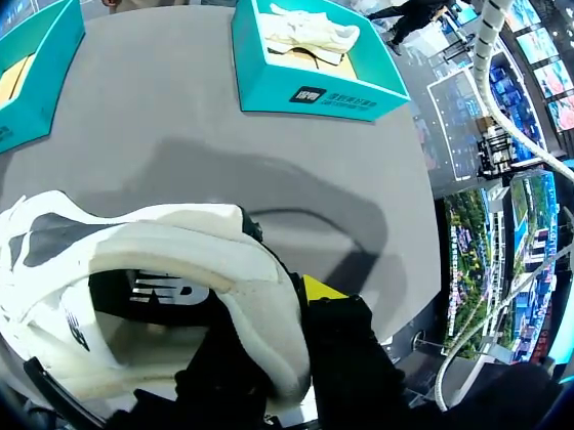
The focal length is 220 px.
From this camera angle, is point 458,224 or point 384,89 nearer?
point 384,89

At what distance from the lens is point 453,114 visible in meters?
2.967

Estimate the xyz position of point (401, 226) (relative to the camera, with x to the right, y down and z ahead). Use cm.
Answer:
(31.6, 3.7, 54.3)

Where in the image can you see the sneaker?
(111, 270)

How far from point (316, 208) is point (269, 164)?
0.126 metres

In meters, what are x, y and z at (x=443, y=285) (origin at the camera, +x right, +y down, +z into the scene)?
(1.757, 0.835, 1.903)

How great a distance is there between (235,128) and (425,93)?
3728 mm

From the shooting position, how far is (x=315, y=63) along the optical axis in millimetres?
459

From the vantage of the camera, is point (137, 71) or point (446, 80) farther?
point (446, 80)

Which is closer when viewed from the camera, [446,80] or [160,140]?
[160,140]

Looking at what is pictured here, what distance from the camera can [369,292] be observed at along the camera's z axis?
1.542 feet

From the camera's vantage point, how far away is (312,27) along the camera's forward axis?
1.127 ft

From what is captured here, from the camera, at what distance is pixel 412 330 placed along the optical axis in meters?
1.705

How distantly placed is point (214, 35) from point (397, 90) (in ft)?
1.523

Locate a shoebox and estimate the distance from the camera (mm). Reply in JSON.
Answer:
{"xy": [317, 86], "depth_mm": 325}

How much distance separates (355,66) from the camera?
20.25 inches

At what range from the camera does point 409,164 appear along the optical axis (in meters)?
0.591

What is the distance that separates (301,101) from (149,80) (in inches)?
12.14

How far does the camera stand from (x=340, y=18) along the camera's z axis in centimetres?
39.8
